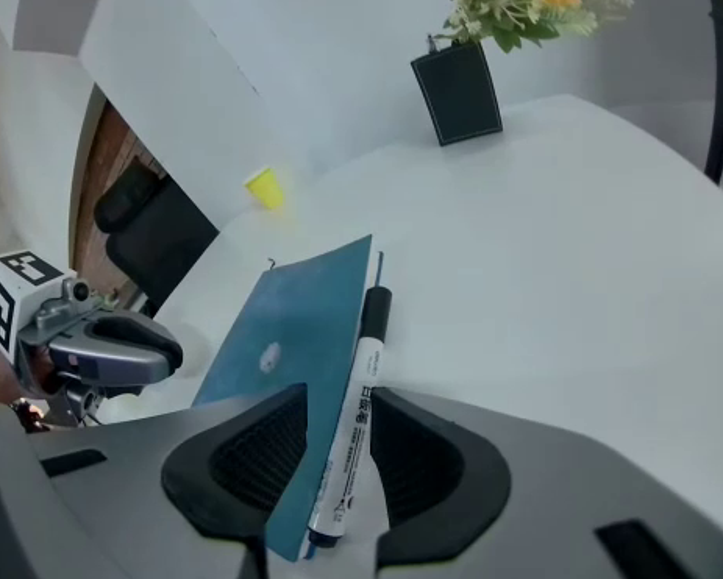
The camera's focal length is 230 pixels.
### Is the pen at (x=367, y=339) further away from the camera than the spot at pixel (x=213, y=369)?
no

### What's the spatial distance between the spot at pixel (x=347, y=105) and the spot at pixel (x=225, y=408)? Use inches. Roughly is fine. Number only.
26

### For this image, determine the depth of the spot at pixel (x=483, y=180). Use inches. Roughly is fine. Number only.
8

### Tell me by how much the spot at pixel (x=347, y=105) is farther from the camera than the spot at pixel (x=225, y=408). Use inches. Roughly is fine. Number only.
16

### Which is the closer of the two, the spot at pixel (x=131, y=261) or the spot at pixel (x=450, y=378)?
spot at pixel (x=450, y=378)

